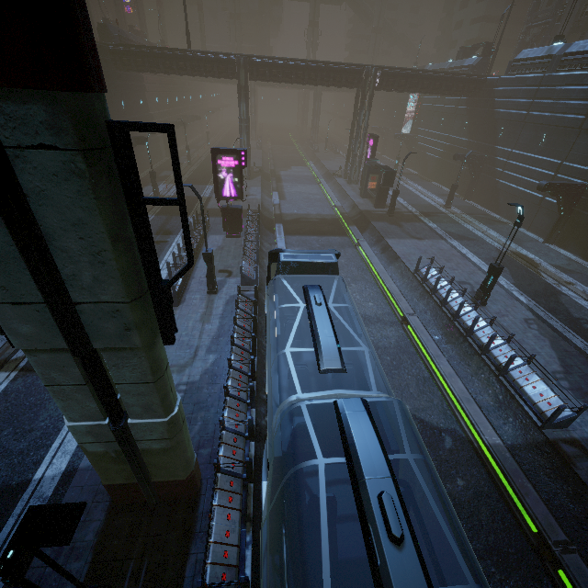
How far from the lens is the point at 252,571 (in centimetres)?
695

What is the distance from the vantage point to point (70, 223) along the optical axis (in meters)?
3.56

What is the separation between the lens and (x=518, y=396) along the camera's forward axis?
37.6ft

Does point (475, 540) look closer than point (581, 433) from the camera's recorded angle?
Yes

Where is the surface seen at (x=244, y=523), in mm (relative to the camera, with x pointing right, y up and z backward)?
(-1247, -5817, -7461)

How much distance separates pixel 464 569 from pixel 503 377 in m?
11.0

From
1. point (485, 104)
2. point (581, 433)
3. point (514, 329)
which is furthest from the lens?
point (485, 104)

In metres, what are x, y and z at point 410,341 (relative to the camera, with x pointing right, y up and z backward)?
(6.08, -2.48, -15.38)

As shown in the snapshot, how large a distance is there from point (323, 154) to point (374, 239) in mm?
37525

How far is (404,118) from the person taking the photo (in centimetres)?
5138

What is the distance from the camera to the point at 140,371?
5145 millimetres

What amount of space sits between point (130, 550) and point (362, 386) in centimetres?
687

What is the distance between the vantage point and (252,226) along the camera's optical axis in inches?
899

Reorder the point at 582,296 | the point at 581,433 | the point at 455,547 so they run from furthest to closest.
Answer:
1. the point at 582,296
2. the point at 581,433
3. the point at 455,547

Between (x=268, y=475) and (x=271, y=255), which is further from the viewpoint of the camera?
(x=271, y=255)

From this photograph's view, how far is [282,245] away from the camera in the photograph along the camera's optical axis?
22344 millimetres

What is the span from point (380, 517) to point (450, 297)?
49.2ft

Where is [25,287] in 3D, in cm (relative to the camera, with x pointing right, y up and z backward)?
(-364, 9, -399)

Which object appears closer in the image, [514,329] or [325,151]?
[514,329]

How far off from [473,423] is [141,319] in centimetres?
1180

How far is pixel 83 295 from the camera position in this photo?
4133mm

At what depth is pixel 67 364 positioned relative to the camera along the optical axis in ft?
16.1

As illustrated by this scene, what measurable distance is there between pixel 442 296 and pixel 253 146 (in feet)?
177
